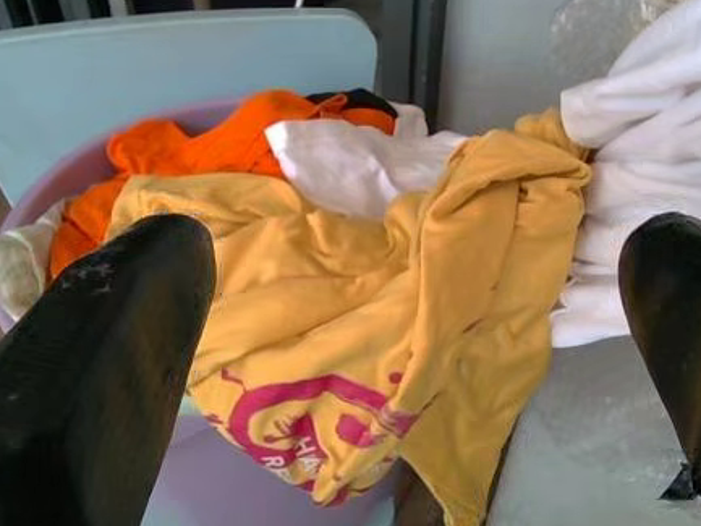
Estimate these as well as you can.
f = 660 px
Estimate how far the yellow shirt at pixel (x=342, y=314) lies from the point at (x=148, y=460) in the physical scene.
Close to 0.240 metres.
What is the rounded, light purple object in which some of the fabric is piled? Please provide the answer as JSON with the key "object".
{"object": "basket or tub"}
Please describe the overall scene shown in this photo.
The photo shows a pile of garments in a light purple container, with a yellow garment bearing a magenta print draped over its edge toward a grey surface on the right. Orange and white fabrics lie behind it, and more white fabric is gathered at the right. Two dark gripper fingers frame the view from either side.
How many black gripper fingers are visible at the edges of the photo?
Two gripper fingers
Next: depth of the point at (x=191, y=118) minus depth of the yellow shirt at pixel (x=342, y=314).
Just about 0.241 metres.
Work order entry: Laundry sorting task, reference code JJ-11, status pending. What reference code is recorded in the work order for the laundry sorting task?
The recorded reference code is JJ-11.
